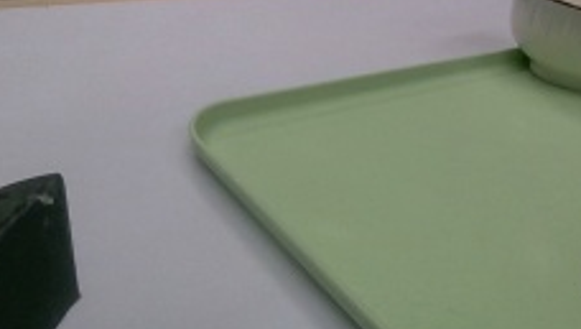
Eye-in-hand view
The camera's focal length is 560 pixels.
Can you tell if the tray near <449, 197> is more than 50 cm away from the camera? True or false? False.
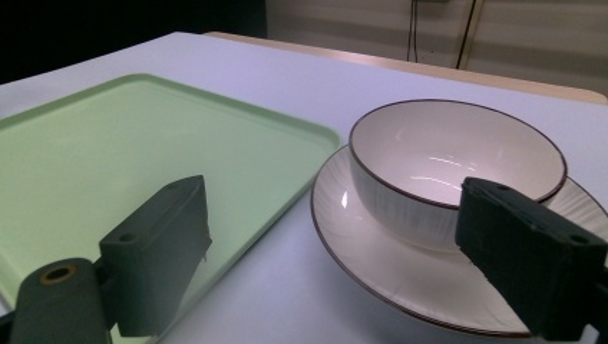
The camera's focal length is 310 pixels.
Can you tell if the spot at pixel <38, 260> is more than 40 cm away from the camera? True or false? False.
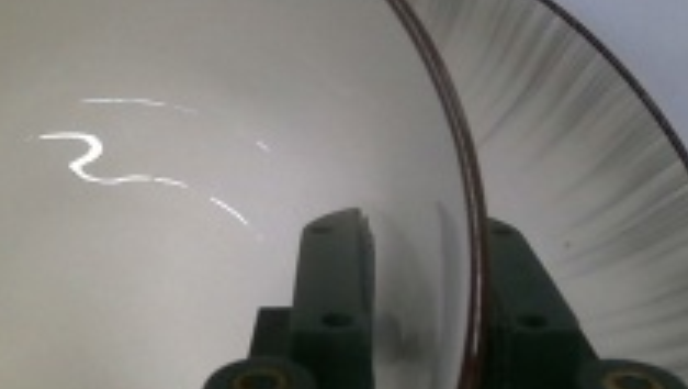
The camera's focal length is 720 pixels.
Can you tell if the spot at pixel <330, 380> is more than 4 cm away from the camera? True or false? True.
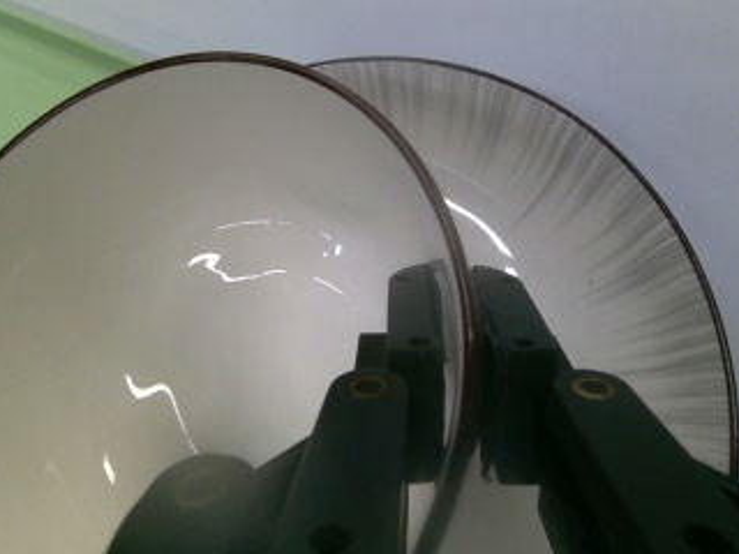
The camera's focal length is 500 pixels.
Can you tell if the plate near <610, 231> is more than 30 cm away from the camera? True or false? False.
